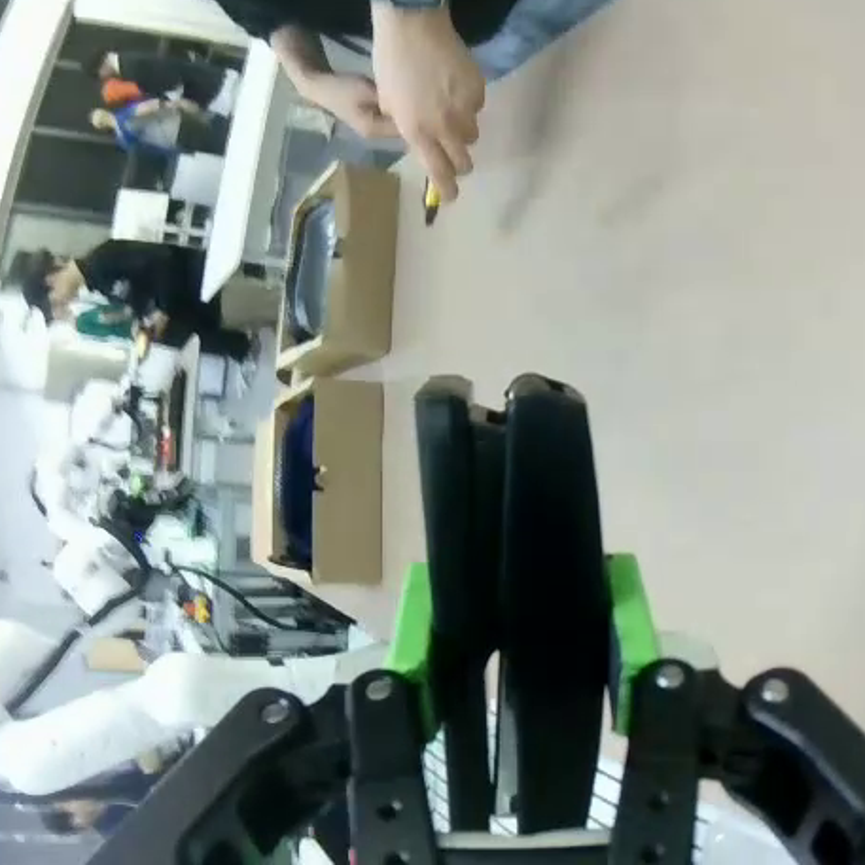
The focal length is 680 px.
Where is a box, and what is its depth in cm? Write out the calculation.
Location: (345, 547)
Endpoints: (316, 584), (318, 381)
Span in pixels = √((318 − 316)² + (584 − 381)²) = 203 px
True span ≈ 23.0 cm
Distance from the camera = focal length × true span ÷ span in pixels = 680 × 23.0 ÷ 203 = 77.0 cm
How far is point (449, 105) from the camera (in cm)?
49.6
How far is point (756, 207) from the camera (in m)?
0.377
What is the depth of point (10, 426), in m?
5.015
